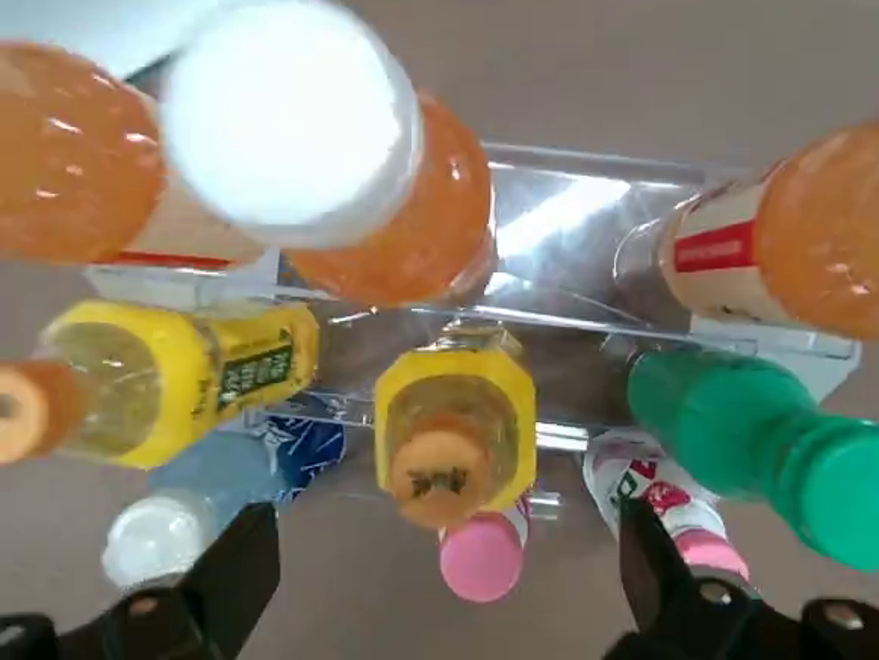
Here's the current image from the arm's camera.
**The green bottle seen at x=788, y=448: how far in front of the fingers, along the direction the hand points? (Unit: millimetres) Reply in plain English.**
Depth-wise, along the approach, the green bottle seen at x=788, y=448 lies in front of the fingers by 36 mm.

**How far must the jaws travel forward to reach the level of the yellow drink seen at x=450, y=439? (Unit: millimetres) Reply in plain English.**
The remaining forward travel before the fingers are even with the yellow drink seen at x=450, y=439 is 12 mm.

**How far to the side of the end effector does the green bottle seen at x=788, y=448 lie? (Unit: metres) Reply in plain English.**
The side-to-side move that centers the gripper on the green bottle seen at x=788, y=448 is 0.107 m to the right.

